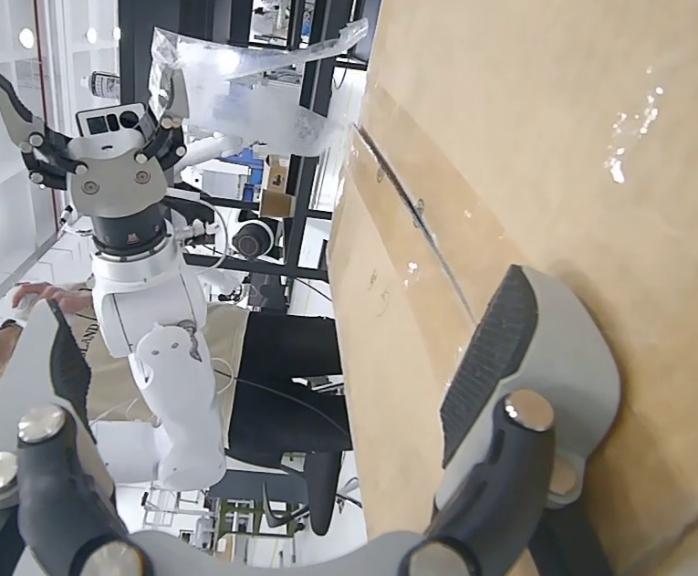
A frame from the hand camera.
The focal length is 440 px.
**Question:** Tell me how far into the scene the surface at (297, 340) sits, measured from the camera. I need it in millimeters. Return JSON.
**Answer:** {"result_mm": 1051}

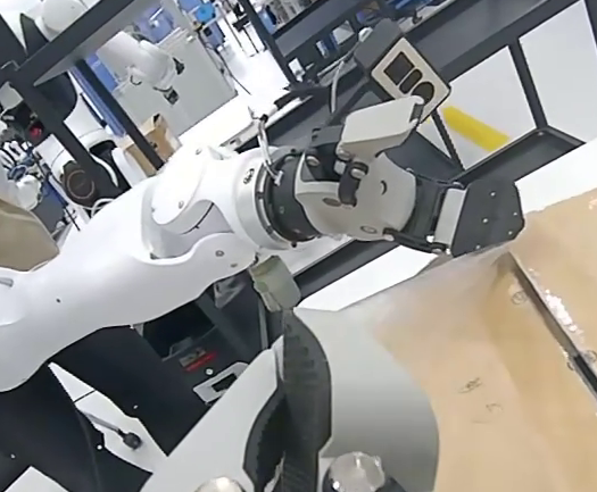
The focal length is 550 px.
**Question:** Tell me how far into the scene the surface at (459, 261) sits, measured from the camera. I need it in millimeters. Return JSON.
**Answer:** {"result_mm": 430}

